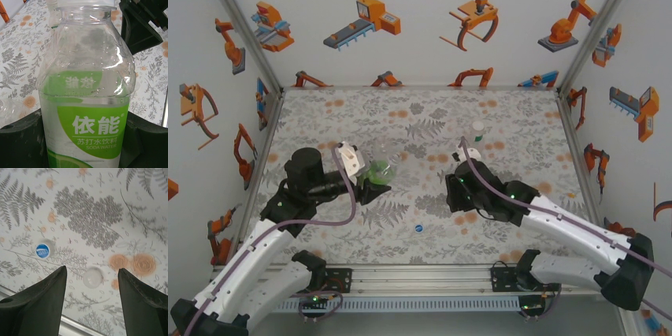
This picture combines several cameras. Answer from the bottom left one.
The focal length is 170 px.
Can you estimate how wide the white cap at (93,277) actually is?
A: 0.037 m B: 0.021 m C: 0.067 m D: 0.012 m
A
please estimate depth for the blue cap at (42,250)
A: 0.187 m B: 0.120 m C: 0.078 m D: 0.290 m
D
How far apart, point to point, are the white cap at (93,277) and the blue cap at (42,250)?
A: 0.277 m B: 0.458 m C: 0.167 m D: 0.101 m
D
